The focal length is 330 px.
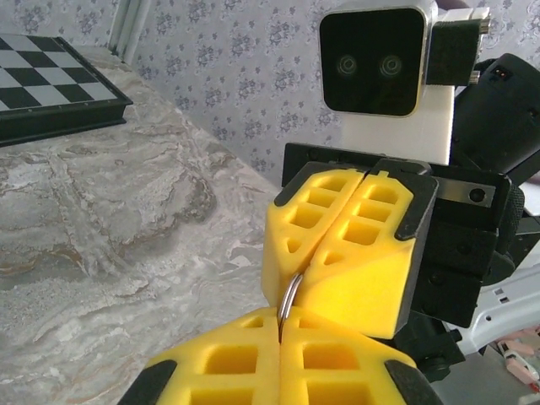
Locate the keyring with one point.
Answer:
(288,299)

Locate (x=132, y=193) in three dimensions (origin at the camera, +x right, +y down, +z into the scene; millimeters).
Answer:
(-199, -13, 466)

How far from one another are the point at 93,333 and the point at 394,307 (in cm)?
31.8

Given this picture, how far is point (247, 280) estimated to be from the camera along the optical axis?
1.548 feet

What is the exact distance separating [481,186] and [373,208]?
61 millimetres

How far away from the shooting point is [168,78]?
0.768 meters

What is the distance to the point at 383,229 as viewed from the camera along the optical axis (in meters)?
0.104

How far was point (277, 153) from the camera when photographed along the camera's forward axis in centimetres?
74.5

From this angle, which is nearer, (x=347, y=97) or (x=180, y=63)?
(x=347, y=97)

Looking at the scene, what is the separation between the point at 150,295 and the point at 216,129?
1.596ft

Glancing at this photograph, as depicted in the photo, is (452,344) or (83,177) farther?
(83,177)

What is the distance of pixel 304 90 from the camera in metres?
0.670

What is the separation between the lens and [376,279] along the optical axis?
0.096 m

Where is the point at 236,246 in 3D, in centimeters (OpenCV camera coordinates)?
(-5.7, 6.7, 50.6)

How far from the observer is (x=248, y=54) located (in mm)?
681

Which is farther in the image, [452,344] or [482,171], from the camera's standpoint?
[452,344]

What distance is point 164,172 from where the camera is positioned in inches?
20.97

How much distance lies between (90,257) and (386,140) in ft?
1.136
